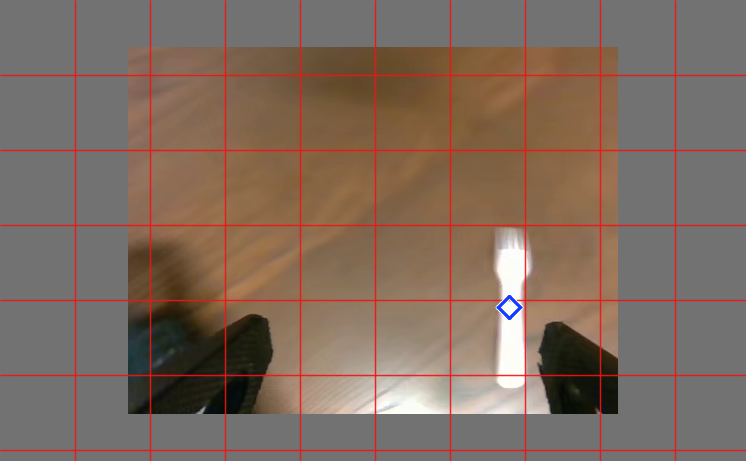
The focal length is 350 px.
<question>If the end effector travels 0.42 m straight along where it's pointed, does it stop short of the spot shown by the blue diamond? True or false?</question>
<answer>False</answer>
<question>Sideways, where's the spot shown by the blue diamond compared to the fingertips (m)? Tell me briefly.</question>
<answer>My estimate is 0.107 m to the right.</answer>
